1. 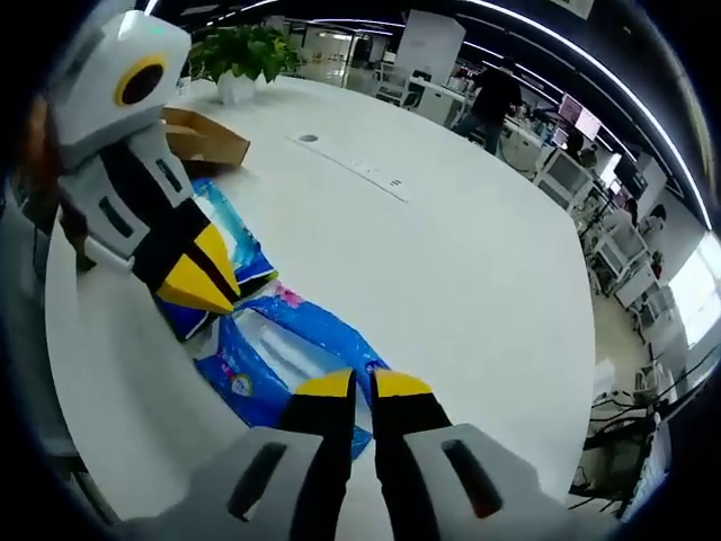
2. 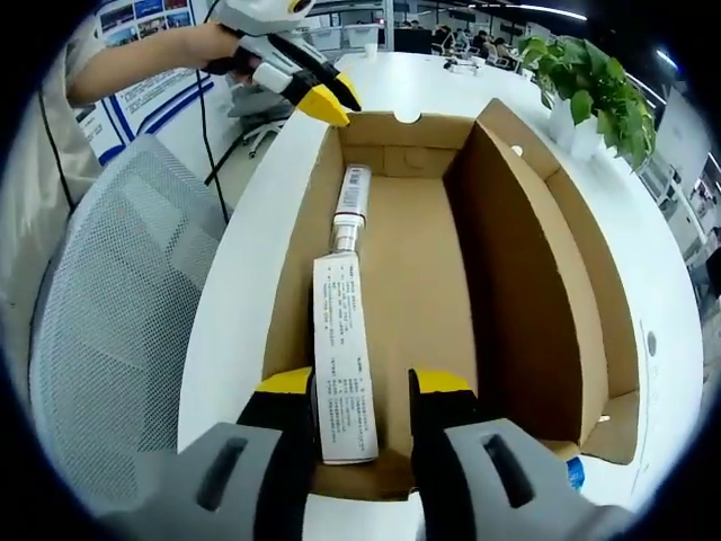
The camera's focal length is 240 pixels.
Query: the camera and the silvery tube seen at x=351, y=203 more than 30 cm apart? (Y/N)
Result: N.
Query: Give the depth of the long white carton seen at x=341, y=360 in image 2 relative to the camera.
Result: 11.1 cm.
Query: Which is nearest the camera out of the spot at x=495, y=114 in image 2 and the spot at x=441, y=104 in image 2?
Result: The spot at x=495, y=114 in image 2.
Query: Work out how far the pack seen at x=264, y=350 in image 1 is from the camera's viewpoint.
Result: 12.7 cm.
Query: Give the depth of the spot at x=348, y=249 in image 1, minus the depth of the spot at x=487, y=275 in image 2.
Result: 8.1 cm.
